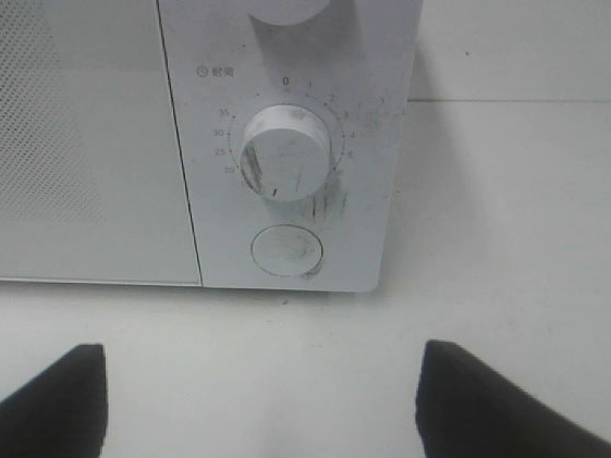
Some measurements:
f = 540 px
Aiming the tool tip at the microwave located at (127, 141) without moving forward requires 5.6 cm to the left and 2.8 cm up.
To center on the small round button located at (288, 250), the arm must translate right.
